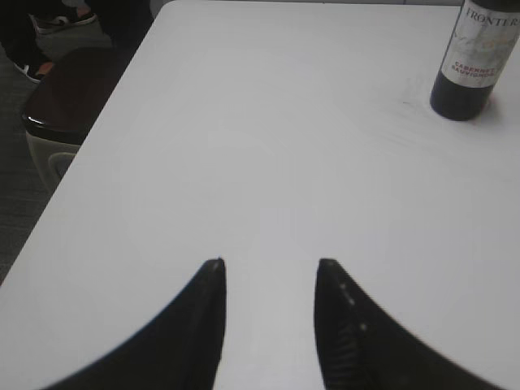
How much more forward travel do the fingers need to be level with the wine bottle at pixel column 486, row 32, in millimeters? 295
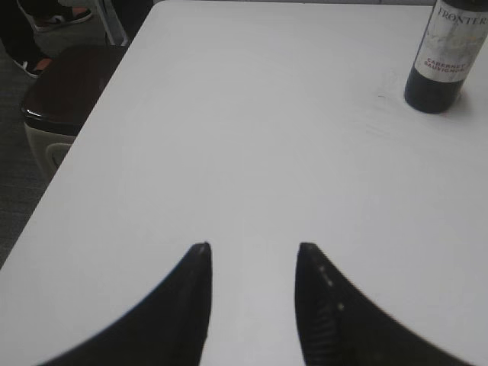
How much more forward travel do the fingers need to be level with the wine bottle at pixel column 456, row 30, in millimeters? 295
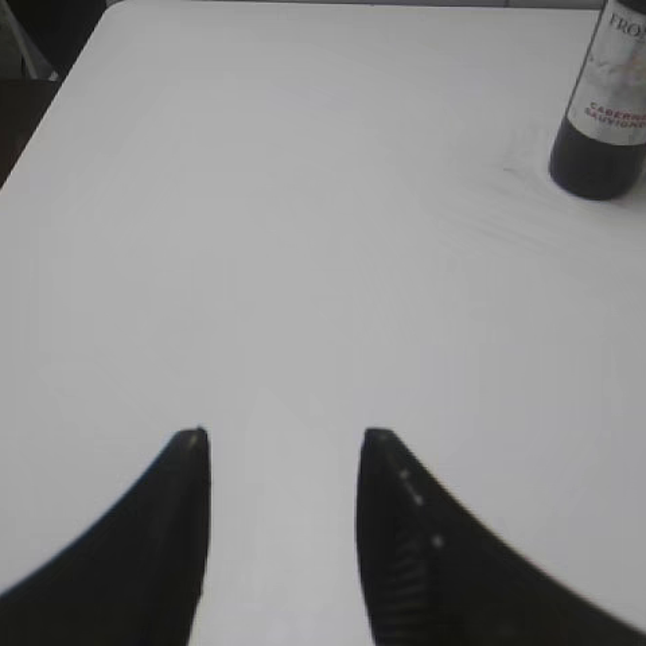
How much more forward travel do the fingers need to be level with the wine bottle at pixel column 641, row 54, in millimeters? 296
